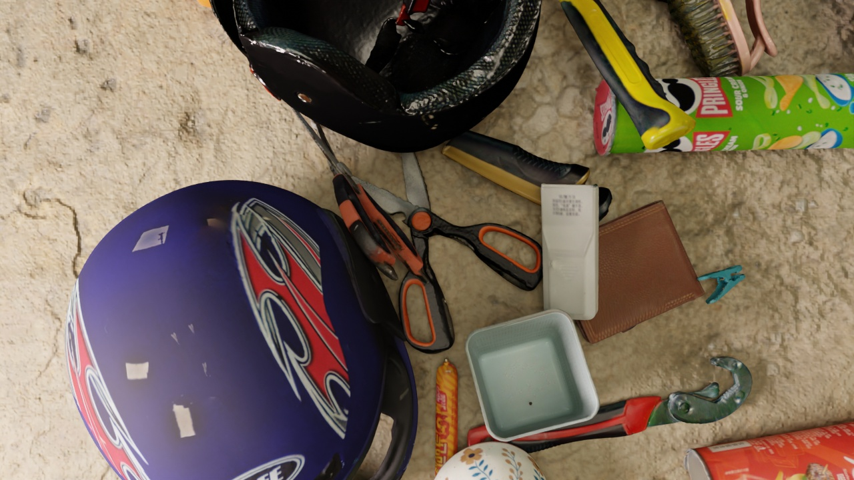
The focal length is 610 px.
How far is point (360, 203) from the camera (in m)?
0.534
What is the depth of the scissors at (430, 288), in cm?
59.6
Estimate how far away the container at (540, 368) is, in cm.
53.2
